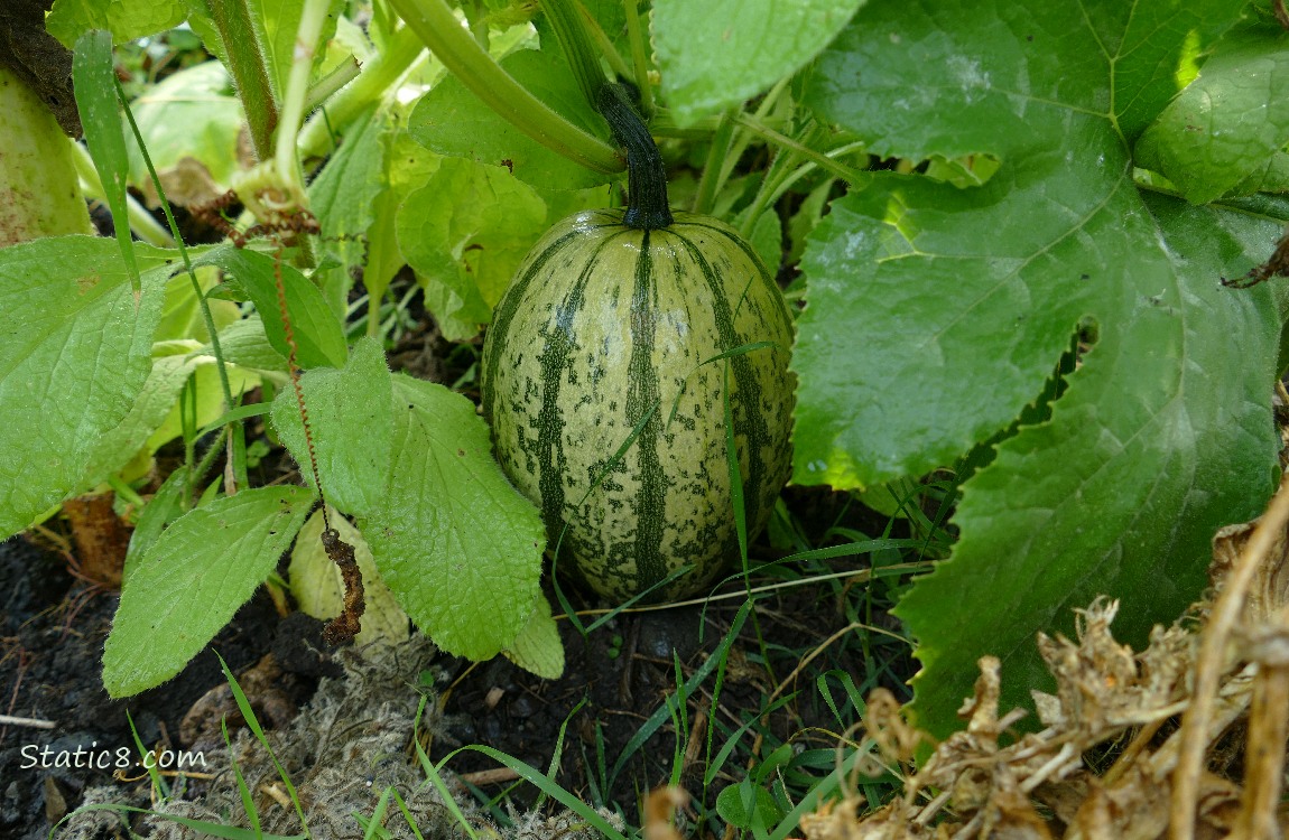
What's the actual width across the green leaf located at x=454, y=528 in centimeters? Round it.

6 cm

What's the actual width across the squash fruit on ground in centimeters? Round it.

12 cm

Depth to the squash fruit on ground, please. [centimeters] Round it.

54 cm

